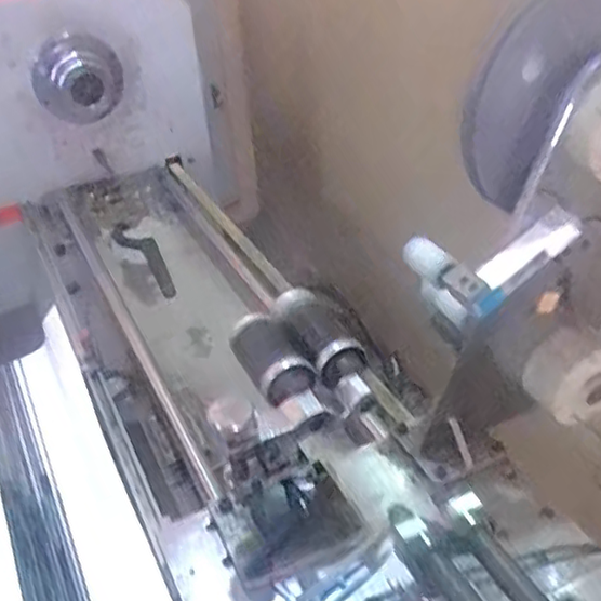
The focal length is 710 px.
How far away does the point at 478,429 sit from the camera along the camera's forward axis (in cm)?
81.0

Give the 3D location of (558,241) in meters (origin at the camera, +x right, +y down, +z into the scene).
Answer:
(0.244, -0.055, 0.672)

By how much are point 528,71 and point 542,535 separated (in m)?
0.455

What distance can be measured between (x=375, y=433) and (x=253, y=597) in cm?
25.0

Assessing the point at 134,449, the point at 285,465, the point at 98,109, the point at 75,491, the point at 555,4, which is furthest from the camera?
the point at 98,109

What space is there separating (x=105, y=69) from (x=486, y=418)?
3.645ft

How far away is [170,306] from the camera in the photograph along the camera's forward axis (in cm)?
129.2

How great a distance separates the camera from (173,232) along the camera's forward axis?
5.074 feet

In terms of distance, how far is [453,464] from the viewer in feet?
2.580

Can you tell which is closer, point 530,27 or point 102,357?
point 530,27

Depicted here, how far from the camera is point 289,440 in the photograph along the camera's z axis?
682 mm

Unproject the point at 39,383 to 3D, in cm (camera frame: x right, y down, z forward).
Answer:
(-39.2, 12.5, 105.2)

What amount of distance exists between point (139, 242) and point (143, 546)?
626 mm

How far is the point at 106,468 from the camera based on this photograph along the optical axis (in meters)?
1.167

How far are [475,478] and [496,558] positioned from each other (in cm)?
23.3

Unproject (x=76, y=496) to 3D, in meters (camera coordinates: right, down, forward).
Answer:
(-0.379, 0.332, 1.175)

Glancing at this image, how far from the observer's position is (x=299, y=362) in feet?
2.313

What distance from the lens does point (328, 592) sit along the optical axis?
0.676 metres

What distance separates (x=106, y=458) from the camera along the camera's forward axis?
3.814ft

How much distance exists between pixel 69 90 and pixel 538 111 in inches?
46.06

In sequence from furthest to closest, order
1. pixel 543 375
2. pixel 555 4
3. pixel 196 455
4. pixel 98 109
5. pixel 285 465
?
pixel 98 109 > pixel 196 455 > pixel 543 375 > pixel 285 465 > pixel 555 4

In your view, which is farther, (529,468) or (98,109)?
(98,109)

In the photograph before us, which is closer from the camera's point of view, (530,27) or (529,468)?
(530,27)
